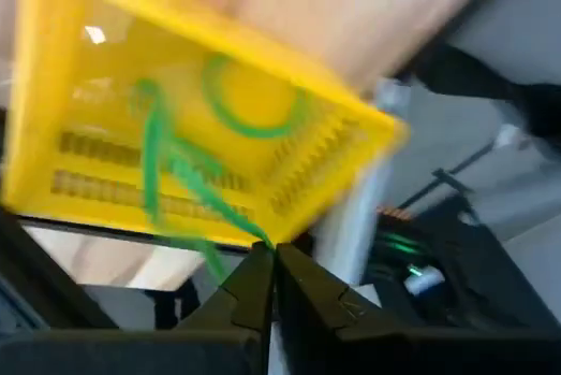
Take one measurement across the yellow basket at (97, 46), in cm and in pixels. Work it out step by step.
True span: about 16.0 cm
Edge pixels: (12, 101), (401, 139)
Span in pixels = sqrt((401 - 12)^2 + (139 - 101)^2) = 391 px
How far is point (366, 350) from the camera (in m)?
0.046
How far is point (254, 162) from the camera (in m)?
0.238
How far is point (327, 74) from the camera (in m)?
0.183
